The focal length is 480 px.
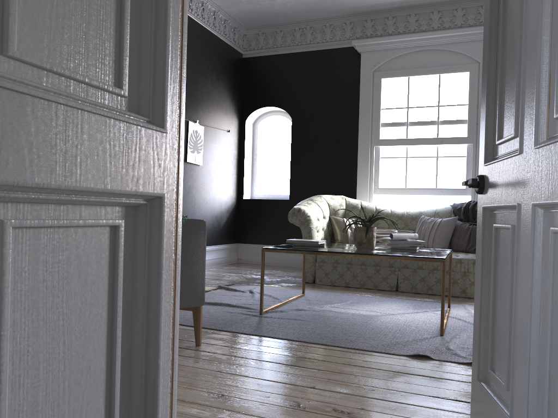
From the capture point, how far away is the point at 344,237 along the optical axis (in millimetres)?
6271

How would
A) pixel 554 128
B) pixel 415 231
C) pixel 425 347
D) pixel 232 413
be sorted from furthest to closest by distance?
pixel 415 231
pixel 425 347
pixel 232 413
pixel 554 128

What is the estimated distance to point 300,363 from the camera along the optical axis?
2.75m

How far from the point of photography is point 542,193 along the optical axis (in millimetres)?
1356

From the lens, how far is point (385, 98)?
7.17 metres

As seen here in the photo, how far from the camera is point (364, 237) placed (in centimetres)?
402

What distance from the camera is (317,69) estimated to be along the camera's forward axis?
766 cm

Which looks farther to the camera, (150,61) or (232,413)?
(232,413)

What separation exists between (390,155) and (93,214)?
653 cm

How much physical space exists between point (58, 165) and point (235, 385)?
1729mm

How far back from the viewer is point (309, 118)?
25.3 ft

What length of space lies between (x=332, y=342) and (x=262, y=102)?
558 centimetres

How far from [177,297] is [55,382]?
0.40 m

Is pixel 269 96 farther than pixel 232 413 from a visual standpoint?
Yes

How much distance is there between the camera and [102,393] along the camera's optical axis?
1117 mm

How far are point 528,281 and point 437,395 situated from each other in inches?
43.2

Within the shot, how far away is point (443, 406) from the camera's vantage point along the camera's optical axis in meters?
2.18

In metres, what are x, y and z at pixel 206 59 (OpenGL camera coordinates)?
(-1.06, 2.34, -7.08)

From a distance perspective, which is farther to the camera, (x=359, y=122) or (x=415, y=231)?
(x=359, y=122)

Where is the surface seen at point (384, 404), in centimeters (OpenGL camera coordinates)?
(48, -84, -219)

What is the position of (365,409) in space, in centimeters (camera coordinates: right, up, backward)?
(38, -84, -212)

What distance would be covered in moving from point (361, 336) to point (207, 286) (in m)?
2.49

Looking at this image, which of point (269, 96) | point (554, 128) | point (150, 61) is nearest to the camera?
point (150, 61)
